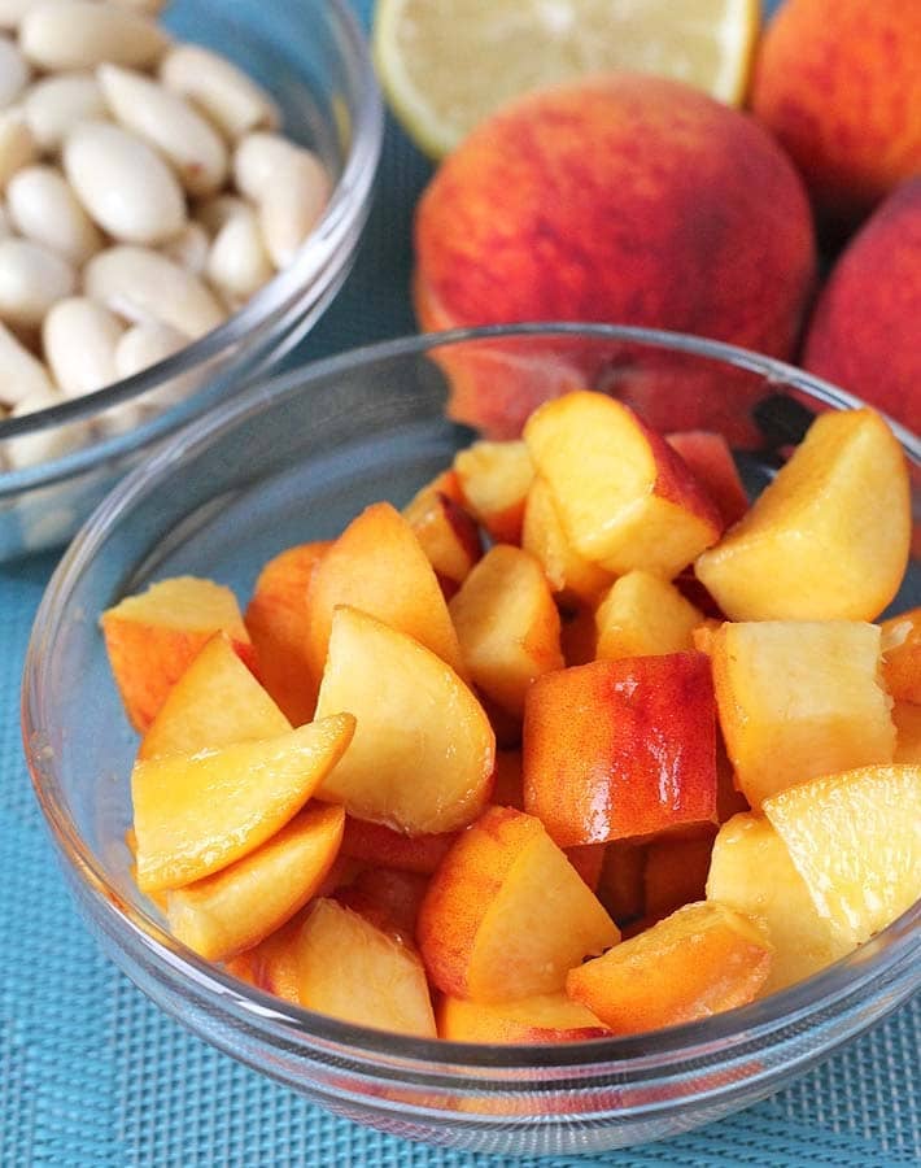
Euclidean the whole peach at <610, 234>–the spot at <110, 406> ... 3.4 in.
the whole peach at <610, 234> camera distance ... 15.6 in.
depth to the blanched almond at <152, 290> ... 15.8 in.
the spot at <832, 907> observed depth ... 11.9 in.
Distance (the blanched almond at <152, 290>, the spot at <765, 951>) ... 6.6 in.
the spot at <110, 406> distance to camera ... 14.8 in.
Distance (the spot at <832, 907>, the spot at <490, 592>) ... 2.6 in.
